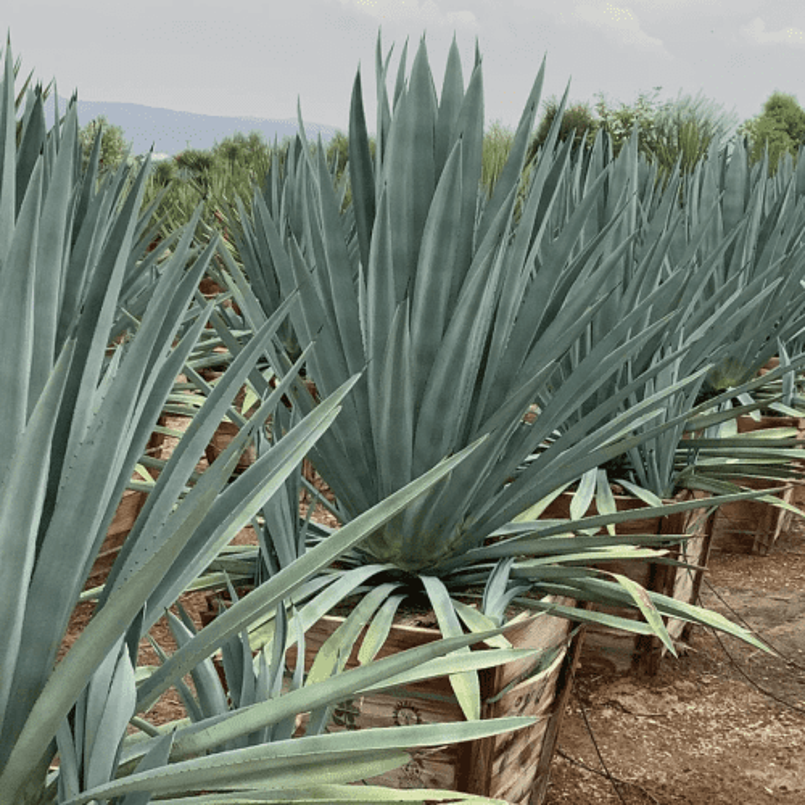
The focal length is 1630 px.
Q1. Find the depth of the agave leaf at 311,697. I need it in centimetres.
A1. 289.6 centimetres

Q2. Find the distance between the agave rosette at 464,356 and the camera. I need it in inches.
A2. 153.9 inches

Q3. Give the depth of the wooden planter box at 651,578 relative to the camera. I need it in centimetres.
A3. 480.2 centimetres

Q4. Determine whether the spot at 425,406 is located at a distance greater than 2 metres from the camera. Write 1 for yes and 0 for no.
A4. 1

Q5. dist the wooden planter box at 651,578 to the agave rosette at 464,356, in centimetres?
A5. 123.9 centimetres

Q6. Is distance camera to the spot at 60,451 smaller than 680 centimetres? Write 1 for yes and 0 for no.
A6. 1

